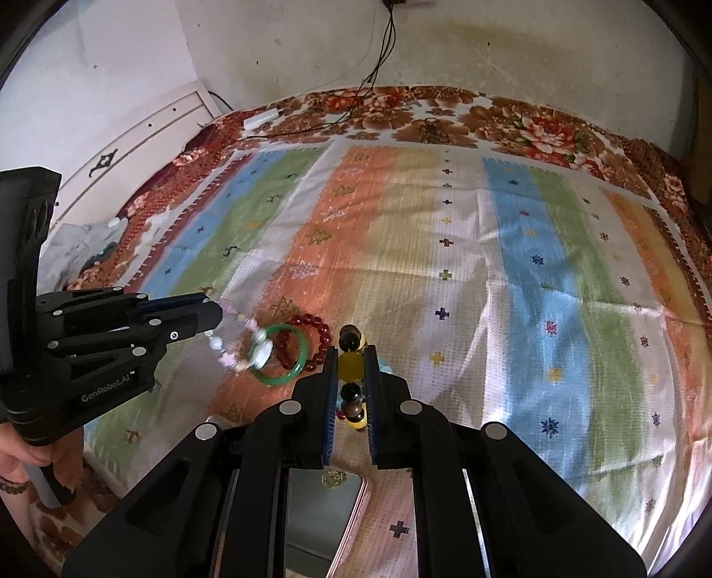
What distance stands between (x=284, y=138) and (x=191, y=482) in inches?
34.57

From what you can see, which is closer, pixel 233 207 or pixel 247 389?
pixel 247 389

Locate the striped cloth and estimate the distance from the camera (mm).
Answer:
(512,276), 314 mm

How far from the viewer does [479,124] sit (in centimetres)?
62.3

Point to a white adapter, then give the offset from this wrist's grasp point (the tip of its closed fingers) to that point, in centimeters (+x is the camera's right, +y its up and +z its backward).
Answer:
(263, 118), offset (-34.8, 69.0, -71.3)

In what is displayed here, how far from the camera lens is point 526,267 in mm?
322

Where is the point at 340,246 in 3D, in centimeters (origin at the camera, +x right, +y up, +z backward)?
(-2.2, 6.7, -39.8)

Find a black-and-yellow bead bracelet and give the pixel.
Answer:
(349, 369)

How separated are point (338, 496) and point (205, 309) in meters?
0.15

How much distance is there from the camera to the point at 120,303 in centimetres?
12.2

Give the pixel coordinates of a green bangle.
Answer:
[281, 354]

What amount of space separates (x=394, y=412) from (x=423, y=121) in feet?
2.65

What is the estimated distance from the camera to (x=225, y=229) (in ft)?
1.54

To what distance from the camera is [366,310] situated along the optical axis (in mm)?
322

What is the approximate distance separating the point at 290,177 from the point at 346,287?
0.35m

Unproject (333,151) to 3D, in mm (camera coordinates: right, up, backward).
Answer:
(-52, 343, -610)

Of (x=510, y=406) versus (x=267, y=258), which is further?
(x=267, y=258)

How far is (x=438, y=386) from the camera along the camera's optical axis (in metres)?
0.25

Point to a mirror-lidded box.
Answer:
(325, 511)

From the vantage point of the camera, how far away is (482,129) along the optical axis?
0.61 meters

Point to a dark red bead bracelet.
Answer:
(312, 338)

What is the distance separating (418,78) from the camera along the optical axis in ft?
2.32

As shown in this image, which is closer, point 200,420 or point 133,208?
point 200,420
